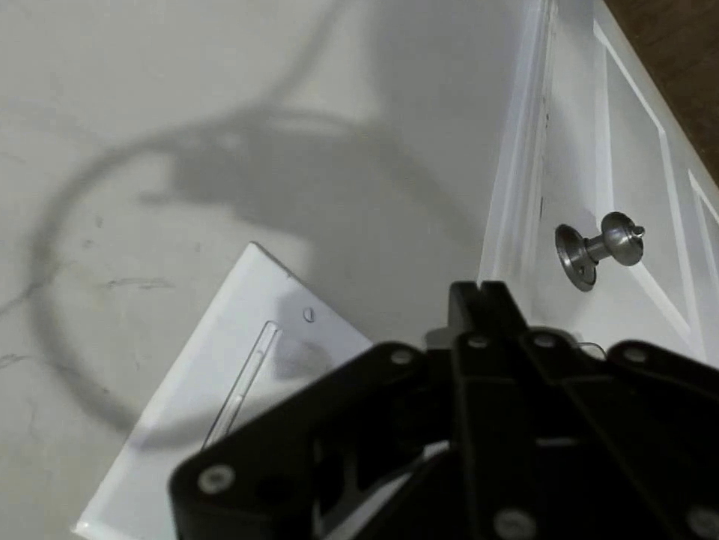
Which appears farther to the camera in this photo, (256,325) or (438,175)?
(438,175)

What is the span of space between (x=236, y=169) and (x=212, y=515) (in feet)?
0.663

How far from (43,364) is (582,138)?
66.7 cm

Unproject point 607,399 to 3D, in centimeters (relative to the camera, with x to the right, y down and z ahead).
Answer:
(4.4, 2.3, 9.6)

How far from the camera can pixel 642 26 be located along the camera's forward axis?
121.6cm

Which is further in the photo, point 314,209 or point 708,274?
point 708,274

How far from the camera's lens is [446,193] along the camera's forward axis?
38.5cm

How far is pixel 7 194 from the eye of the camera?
0.189 meters

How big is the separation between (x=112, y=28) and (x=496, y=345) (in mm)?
219

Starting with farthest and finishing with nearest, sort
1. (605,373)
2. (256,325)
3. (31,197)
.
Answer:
(256,325) → (31,197) → (605,373)

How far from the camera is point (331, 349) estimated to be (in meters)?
0.256

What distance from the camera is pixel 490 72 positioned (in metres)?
0.525

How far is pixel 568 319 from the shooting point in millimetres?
464

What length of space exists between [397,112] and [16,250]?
26.0cm

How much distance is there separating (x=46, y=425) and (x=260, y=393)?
7.5cm

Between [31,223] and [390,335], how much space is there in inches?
6.64

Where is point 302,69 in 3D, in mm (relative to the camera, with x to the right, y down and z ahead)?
(-33, -118, 325)

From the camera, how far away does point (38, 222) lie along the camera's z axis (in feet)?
0.630

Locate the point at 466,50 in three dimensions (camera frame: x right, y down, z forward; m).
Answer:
(0.099, -0.202, 0.504)

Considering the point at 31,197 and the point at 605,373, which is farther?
the point at 31,197

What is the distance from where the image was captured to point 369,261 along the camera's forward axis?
30.1 cm

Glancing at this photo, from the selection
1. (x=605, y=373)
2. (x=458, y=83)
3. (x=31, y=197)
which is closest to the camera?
(x=605, y=373)

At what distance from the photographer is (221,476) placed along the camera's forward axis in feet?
0.284
